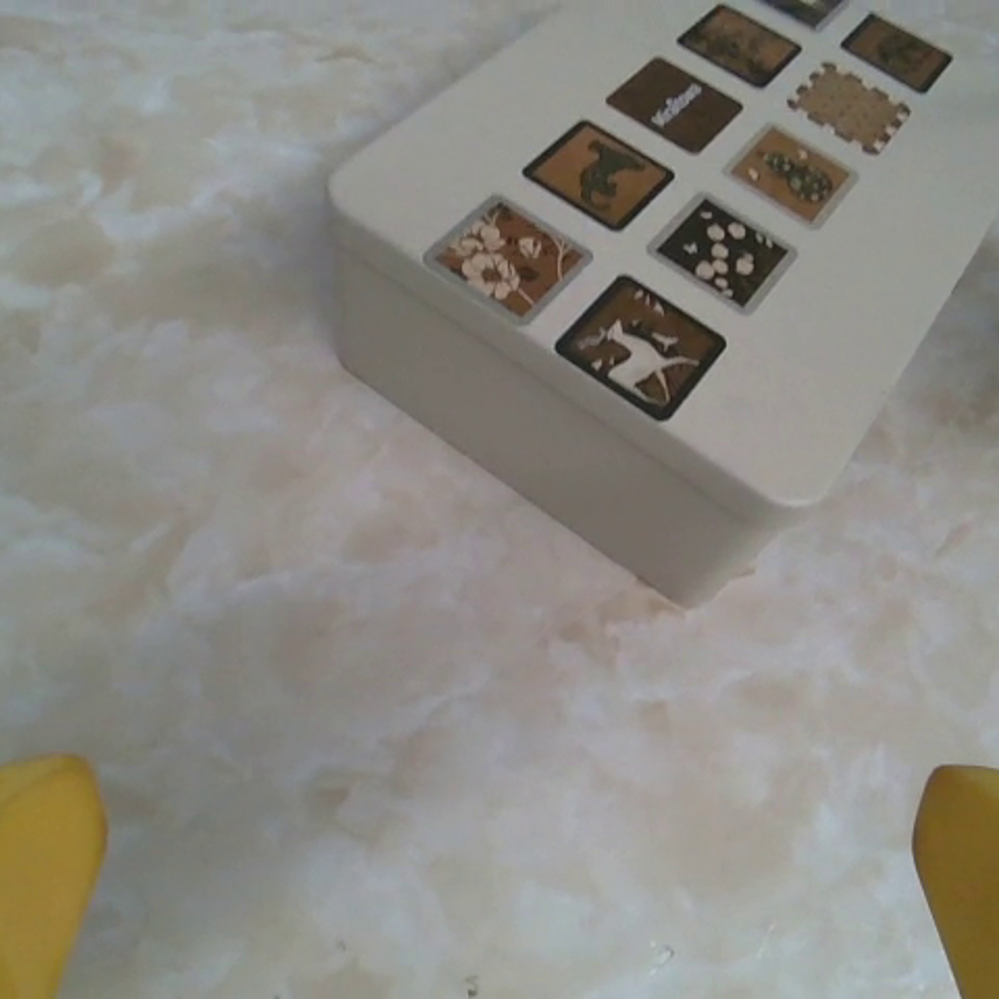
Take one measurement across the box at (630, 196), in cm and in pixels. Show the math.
Actual size ≈ 17.6 cm
Edges: (463, 80), (896, 380)
Size in pixels = √((896 − 463)² + (380 − 80)²) = 527 px
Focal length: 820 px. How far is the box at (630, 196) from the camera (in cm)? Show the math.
Distance = focal length × actual size / size in pixels = 820 × 17.6 / 527 = 27.4 cm
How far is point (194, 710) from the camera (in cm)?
25.4
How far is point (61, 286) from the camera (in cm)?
32.1
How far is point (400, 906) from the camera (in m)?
0.237
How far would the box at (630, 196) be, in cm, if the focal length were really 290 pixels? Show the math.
Distance = focal length × actual size / size in pixels = 290 × 17.6 / 527 = 9.7 cm
